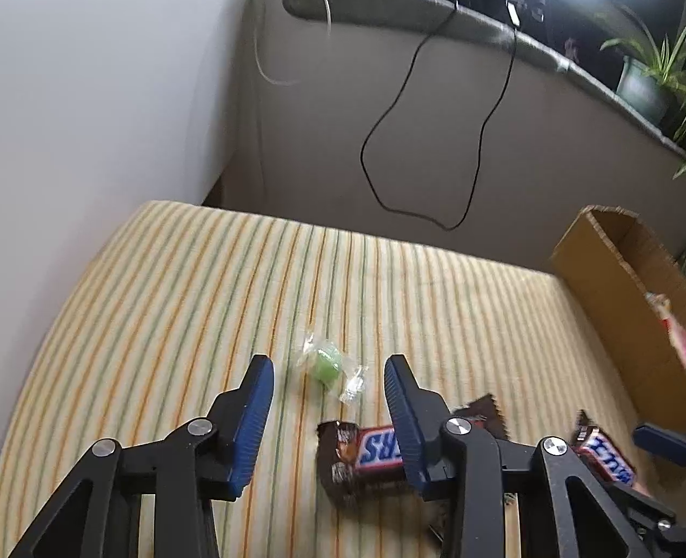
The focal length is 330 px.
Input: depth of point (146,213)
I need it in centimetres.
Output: Depth: 20cm.
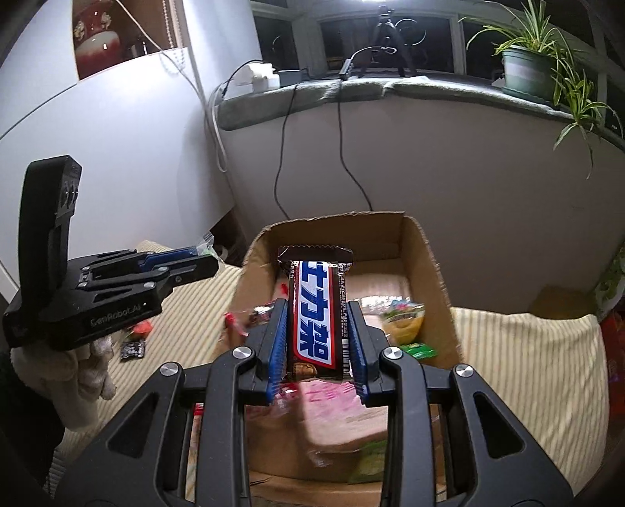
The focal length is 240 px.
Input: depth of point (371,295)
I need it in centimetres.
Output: Depth: 24cm.
